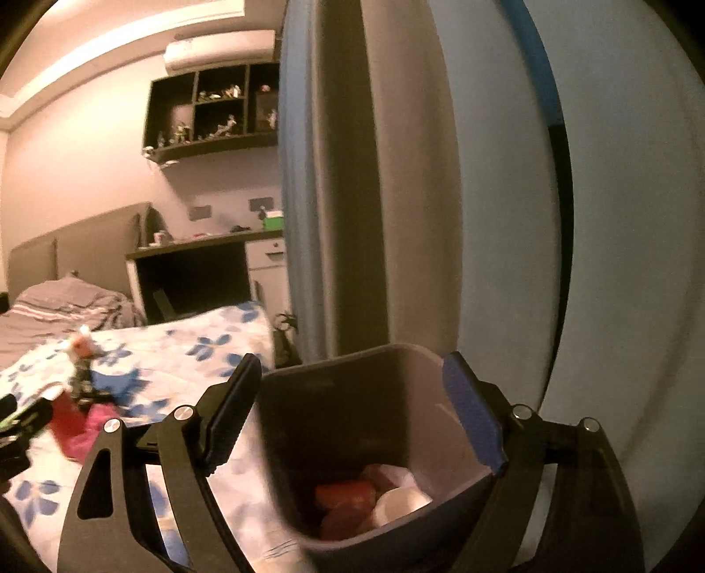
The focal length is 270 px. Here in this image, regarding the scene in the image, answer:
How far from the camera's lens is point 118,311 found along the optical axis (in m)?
1.115

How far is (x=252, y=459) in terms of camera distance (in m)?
0.226

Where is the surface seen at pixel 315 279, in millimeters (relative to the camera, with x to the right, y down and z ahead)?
(-75, -20, 583)

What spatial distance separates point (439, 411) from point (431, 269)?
190mm

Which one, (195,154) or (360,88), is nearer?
(360,88)

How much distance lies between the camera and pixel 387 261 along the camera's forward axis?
39.5 cm

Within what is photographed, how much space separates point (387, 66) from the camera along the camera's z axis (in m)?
0.283

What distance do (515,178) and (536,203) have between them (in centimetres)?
2.9

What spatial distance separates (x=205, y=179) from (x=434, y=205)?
194.0 cm

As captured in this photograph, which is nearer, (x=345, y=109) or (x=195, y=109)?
(x=345, y=109)

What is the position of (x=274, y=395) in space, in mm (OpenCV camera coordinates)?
(-97, 136, 319)

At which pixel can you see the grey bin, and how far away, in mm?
[344, 423], 373 mm

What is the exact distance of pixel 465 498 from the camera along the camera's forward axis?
0.165m

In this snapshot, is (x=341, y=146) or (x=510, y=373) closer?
(x=510, y=373)

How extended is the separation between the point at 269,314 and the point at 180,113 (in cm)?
162.9

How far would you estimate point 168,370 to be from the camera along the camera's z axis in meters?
0.389

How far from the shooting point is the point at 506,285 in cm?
22.4

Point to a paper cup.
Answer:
(401, 503)

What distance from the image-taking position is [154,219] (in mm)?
1574
